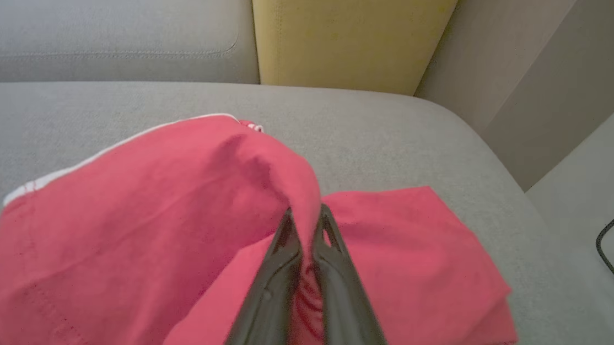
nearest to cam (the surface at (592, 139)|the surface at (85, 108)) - The surface at (85, 108)
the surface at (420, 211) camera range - 213 millimeters
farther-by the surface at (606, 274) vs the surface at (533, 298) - 248 millimeters
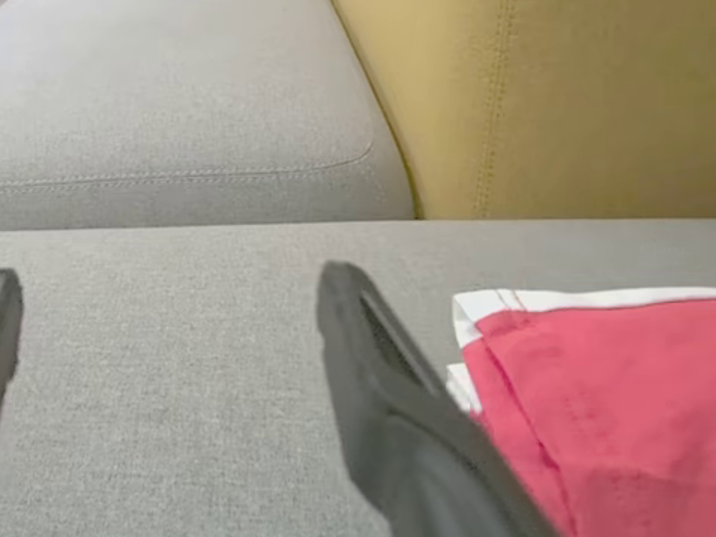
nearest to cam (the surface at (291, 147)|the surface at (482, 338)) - The surface at (482, 338)
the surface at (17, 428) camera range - 291 millimeters
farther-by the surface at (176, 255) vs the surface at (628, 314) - 177 millimeters
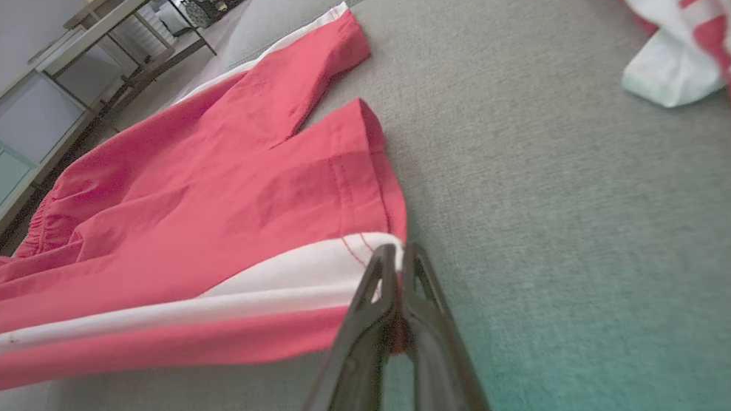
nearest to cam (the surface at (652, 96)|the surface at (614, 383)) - The surface at (614, 383)
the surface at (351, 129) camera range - 179 millimeters
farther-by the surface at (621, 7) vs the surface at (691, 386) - 84 millimeters
